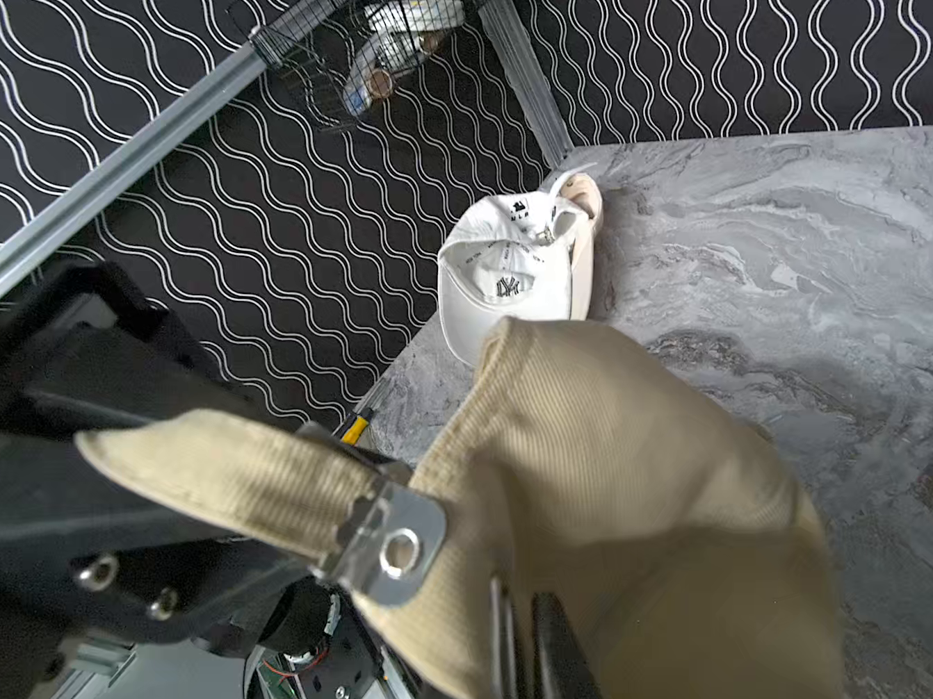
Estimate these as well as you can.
**Camera view: the buckle at pixel (396, 547) left or right of the gripper?**
Left.

**What's the end-effector-frame vertical offset between the gripper's line and the buckle at pixel (396, 547)? Round it.**
Up 1 inch.

**Quick one: depth of the buckle at pixel (396, 547)? Round it.**
3 inches.

